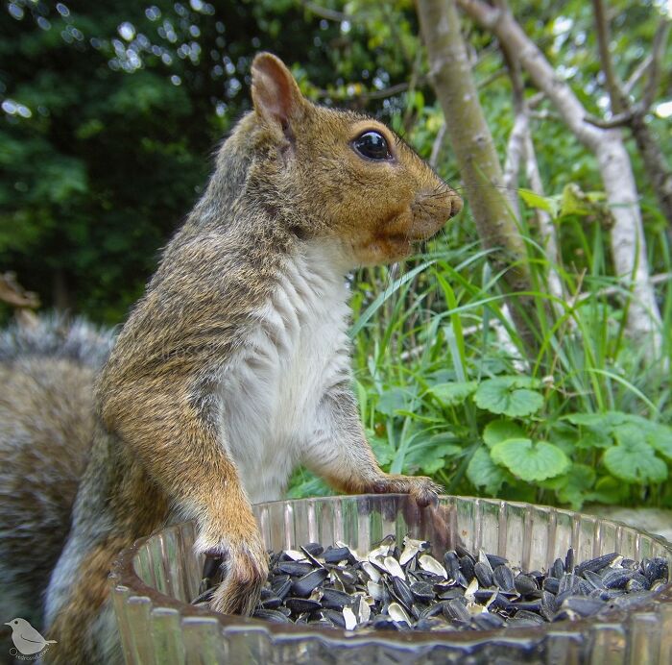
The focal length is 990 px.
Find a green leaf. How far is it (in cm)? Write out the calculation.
Pixel: (530, 458)
Opposite edges: (491, 452), (568, 465)
Apparent span = √((568 - 491)² + (465 - 452)²) = 78 px
Actual span ≈ 5.5 cm
Distance = focal length × actual span / apparent span = 990 × 5.5 / 78 = 69.8 cm
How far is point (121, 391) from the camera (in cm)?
60.1
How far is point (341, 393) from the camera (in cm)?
68.2
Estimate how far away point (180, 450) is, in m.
0.562
